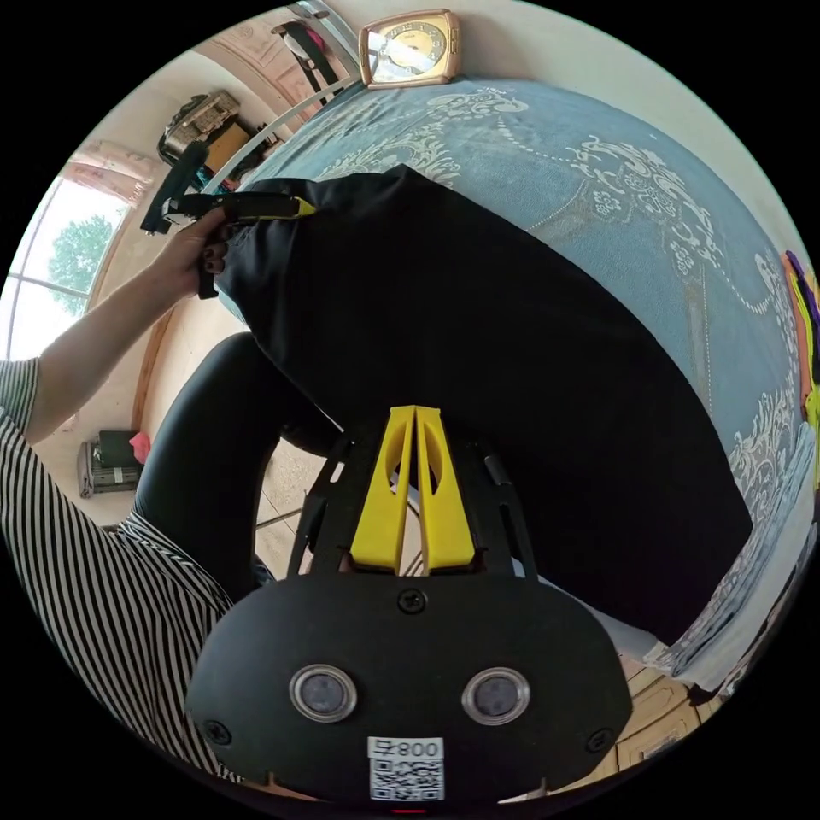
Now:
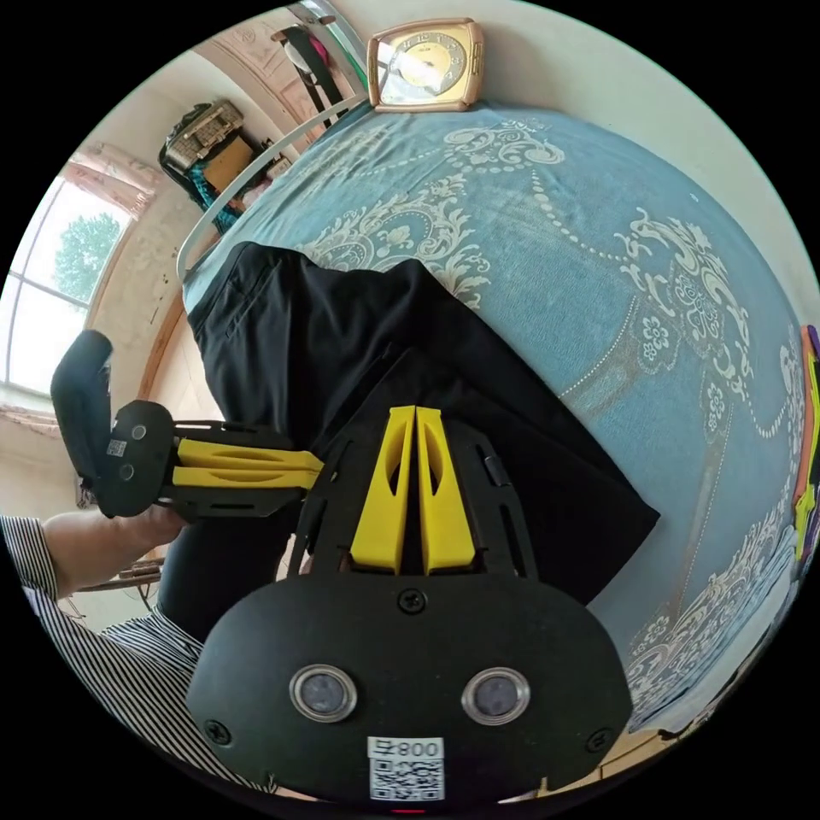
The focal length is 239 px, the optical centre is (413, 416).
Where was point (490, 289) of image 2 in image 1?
[460, 178]
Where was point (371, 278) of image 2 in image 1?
[367, 177]
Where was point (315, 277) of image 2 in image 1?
[320, 186]
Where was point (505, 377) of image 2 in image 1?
[474, 218]
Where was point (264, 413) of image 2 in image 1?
[268, 283]
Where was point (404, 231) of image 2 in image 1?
[392, 158]
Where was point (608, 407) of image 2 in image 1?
[570, 238]
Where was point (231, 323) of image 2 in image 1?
[242, 235]
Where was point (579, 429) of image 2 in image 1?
[545, 247]
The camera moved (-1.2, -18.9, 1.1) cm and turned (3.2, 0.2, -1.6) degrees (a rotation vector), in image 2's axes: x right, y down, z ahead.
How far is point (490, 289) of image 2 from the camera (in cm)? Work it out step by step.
Match in image 1: (460, 178)
Lens distortion: too large to triangulate
Estimated depth ≈ 25.8 cm
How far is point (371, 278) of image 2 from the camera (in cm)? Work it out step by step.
Match in image 1: (367, 177)
Lens distortion: too large to triangulate
Estimated depth ≈ 26.6 cm
